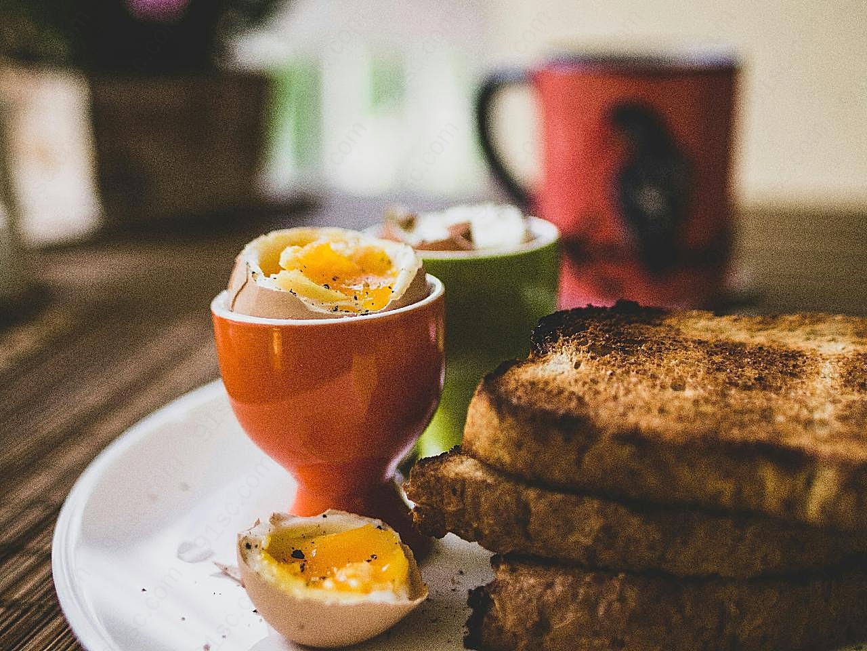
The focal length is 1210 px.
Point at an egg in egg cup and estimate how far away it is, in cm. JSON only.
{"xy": [338, 397], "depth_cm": 27.0}
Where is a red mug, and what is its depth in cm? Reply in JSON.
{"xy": [629, 173], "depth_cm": 40.4}
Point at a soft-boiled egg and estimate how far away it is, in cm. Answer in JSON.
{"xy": [324, 274], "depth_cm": 28.7}
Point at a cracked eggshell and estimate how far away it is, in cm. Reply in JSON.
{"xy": [296, 306], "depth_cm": 26.6}
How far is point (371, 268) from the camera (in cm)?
29.3
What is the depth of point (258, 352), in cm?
26.9
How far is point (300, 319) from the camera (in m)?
0.267
